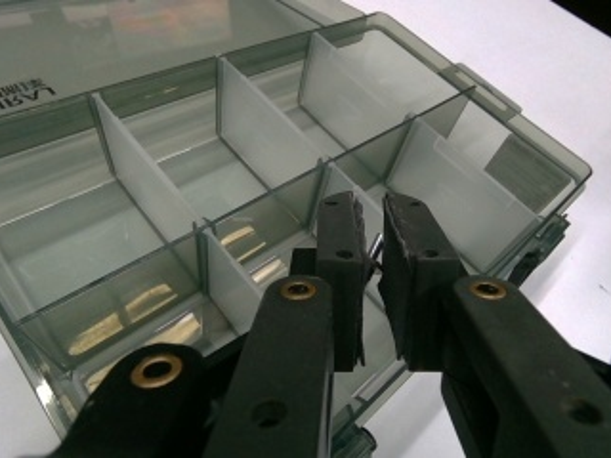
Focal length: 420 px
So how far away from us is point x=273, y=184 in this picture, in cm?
Around 17.6 cm
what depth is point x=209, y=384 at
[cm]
Around 6.7 cm
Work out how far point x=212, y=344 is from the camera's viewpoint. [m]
Around 0.140 m
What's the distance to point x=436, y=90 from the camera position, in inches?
Around 7.8 in
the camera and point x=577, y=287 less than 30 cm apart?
Yes
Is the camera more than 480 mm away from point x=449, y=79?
No
